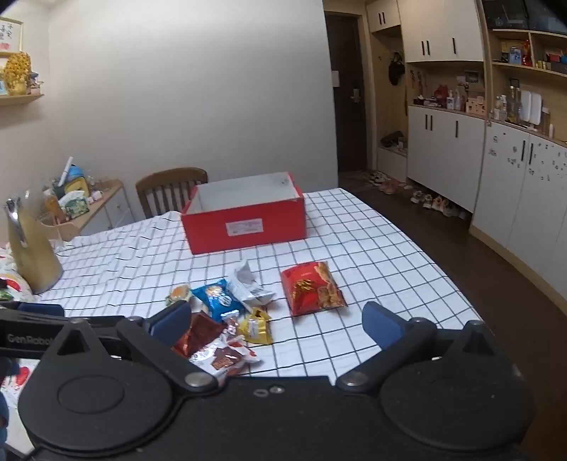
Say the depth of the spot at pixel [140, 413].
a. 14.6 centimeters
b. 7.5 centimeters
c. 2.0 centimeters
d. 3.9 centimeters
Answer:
d. 3.9 centimeters
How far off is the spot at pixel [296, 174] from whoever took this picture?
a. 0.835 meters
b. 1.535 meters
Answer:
b. 1.535 meters
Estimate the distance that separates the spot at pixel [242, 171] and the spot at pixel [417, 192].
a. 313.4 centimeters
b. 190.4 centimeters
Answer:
b. 190.4 centimeters
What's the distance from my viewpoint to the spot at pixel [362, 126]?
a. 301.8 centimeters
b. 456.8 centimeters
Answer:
a. 301.8 centimeters
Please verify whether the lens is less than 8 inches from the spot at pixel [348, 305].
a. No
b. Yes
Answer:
a. No
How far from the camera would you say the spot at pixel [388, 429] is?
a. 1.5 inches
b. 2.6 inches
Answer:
a. 1.5 inches
